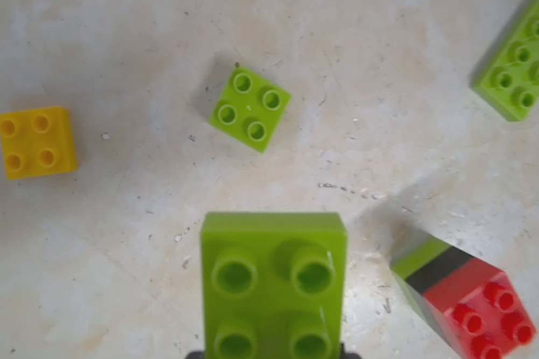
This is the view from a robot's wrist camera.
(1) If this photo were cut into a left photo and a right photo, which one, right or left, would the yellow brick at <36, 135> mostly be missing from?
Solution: Right.
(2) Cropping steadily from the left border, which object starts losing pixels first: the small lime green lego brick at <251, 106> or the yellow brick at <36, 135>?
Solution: The yellow brick.
